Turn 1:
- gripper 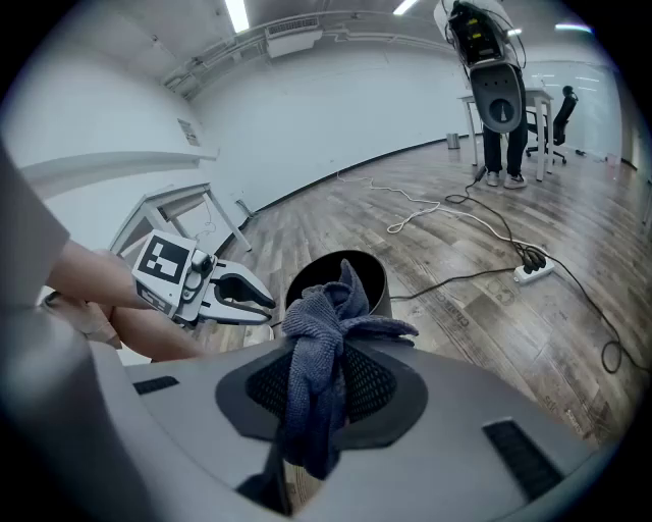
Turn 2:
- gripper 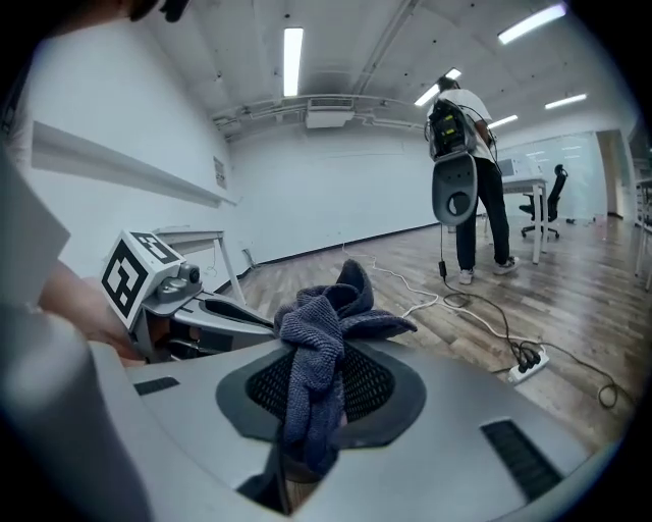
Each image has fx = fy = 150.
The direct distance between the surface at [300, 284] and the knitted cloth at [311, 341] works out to 173.4 centimetres.
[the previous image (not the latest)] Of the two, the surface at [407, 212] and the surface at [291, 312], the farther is the surface at [407, 212].
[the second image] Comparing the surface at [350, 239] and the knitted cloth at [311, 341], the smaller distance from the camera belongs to the knitted cloth at [311, 341].
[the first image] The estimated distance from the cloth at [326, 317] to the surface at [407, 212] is 102.2 centimetres.
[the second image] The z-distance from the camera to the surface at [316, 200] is 335.2 centimetres.
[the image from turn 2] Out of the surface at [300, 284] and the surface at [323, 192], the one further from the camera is the surface at [323, 192].
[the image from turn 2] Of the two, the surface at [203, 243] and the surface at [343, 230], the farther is the surface at [343, 230].
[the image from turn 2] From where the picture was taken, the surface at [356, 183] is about 339.7 centimetres away.
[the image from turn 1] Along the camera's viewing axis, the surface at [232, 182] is 279.3 centimetres out.
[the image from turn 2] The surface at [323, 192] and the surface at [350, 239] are 125.5 centimetres apart.
